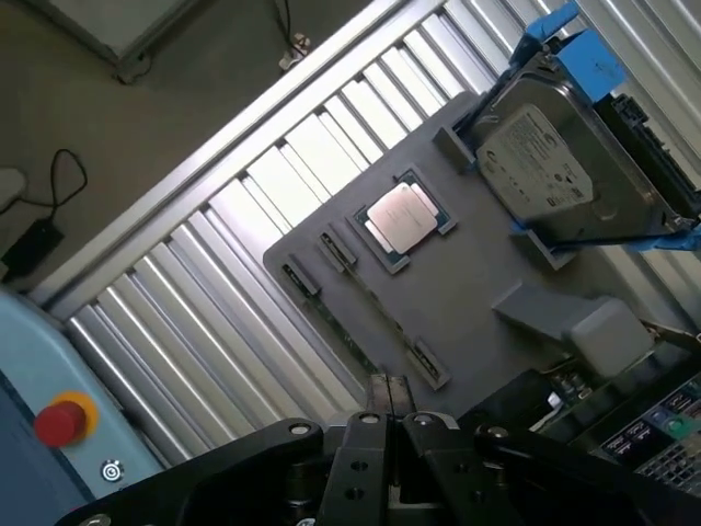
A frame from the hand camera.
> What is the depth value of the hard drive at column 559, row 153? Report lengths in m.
Approximately 0.215 m
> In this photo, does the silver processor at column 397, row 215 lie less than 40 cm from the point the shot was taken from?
Yes
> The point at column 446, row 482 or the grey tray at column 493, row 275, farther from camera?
The grey tray at column 493, row 275
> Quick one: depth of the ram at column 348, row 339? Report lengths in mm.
Approximately 337 mm
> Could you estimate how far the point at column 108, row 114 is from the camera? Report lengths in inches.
Approximately 46.9 in
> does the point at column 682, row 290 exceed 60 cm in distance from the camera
No
